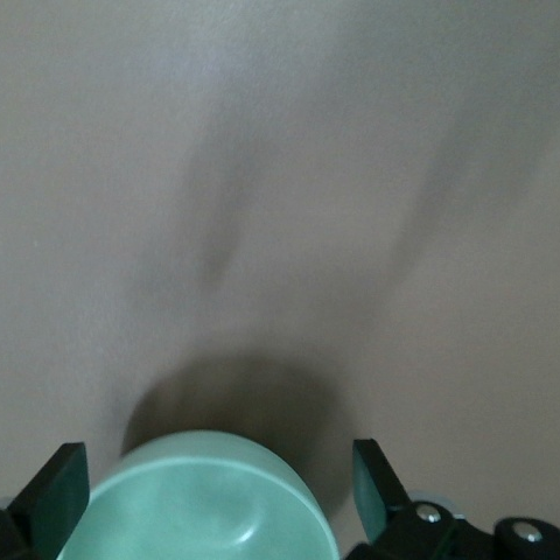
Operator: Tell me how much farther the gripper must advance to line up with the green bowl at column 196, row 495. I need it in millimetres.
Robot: About 74 mm
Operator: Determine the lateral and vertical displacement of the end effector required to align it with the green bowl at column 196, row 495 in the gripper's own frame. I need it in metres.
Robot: Left 0.019 m, down 0.065 m
